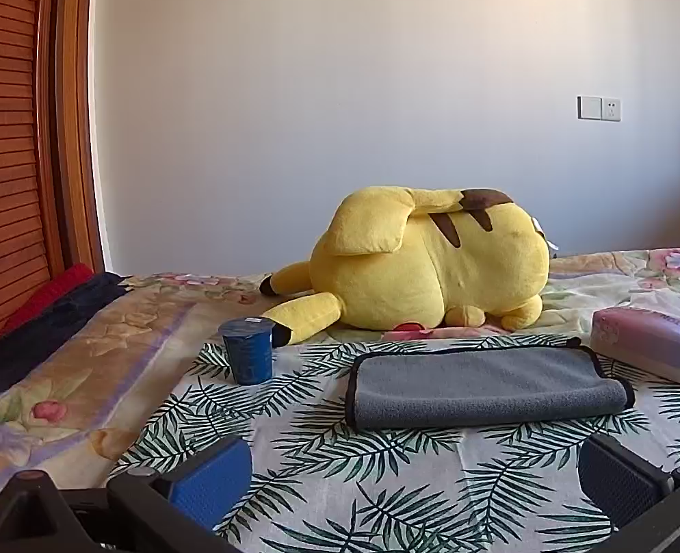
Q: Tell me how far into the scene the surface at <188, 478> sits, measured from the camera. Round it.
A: Approx. 0.11 m.
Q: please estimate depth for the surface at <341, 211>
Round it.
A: Approx. 0.78 m.
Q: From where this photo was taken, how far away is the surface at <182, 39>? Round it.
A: Approx. 1.72 m.
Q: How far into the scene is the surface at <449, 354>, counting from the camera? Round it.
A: Approx. 0.62 m.
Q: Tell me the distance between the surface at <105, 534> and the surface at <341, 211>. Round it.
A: Approx. 0.71 m.
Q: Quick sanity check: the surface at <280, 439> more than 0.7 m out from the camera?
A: No.
